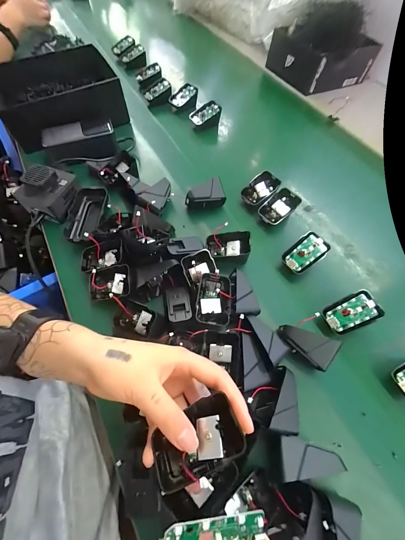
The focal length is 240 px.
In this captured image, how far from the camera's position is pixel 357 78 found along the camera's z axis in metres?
0.714

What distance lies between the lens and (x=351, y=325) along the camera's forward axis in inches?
12.82

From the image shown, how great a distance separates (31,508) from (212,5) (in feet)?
4.636

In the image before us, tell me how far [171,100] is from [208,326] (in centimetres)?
57.0

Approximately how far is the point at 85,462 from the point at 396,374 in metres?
0.401

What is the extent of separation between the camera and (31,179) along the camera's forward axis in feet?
1.262

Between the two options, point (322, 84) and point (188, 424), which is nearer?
point (188, 424)

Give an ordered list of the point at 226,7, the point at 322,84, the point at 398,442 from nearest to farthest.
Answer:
the point at 398,442 < the point at 322,84 < the point at 226,7

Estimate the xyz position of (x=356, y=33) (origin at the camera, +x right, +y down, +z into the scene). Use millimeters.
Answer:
(403, -621, 628)

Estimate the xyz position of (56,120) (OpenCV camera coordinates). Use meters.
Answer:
(-0.286, -0.292, 0.469)

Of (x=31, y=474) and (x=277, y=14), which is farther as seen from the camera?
(x=277, y=14)

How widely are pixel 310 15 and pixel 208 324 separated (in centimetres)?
85.4

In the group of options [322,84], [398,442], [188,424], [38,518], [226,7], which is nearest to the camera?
[188,424]

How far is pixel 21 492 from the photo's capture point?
23.5 centimetres

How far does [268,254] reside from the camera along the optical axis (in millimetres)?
410

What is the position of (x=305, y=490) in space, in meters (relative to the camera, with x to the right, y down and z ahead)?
(0.104, 0.223, 0.242)

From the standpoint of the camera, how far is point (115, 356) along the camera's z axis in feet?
0.647

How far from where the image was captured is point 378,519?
9.48 inches

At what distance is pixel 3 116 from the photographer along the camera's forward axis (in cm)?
42.8

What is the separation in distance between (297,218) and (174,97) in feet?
1.400

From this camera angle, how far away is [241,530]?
14.0 cm

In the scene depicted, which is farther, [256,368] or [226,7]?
[226,7]

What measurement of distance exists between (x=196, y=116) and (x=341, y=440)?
2.113 feet
